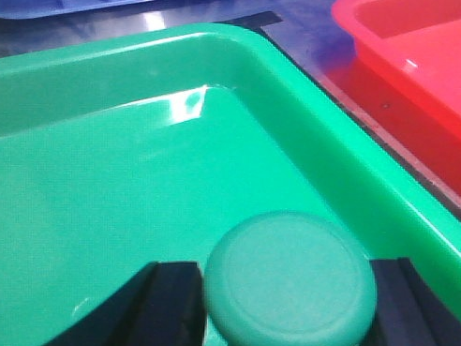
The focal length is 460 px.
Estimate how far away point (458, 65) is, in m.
0.323
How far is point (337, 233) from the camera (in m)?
0.110
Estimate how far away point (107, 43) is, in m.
0.246
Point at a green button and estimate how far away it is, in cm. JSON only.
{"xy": [291, 287], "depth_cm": 9.8}
